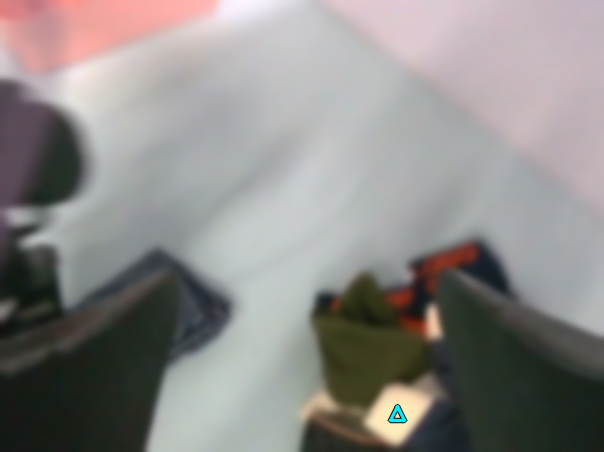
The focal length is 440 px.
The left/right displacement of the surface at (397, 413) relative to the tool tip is 7 cm to the right.
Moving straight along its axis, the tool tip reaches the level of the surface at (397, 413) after 3 cm.
